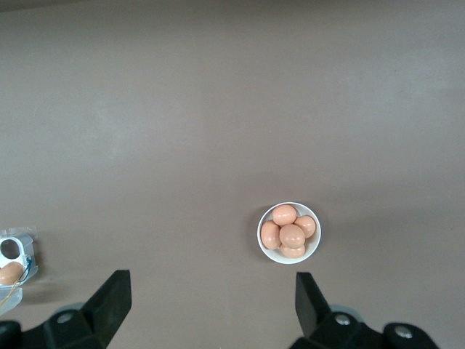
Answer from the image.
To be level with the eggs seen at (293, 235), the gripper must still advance 0.323 m.
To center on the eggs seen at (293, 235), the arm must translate right.
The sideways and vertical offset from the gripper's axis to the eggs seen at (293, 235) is 0.118 m to the right and 0.083 m down.
